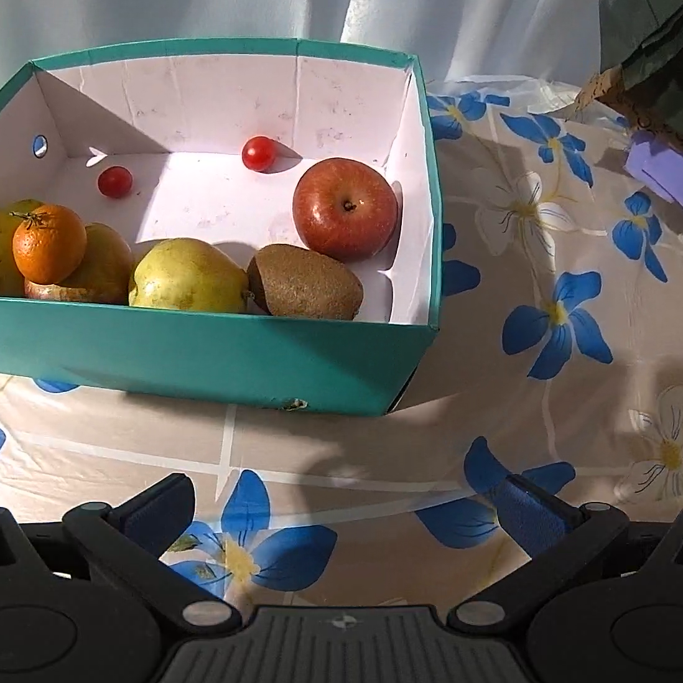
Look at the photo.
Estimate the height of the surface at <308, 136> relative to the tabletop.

2.3cm

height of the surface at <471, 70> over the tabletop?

1.8cm

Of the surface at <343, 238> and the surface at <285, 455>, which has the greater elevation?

the surface at <343, 238>

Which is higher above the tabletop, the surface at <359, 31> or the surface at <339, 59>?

the surface at <339, 59>

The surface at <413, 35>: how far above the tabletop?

5.4cm

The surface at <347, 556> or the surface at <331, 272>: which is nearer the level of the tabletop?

the surface at <347, 556>

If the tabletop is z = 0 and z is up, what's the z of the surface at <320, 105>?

5.4cm

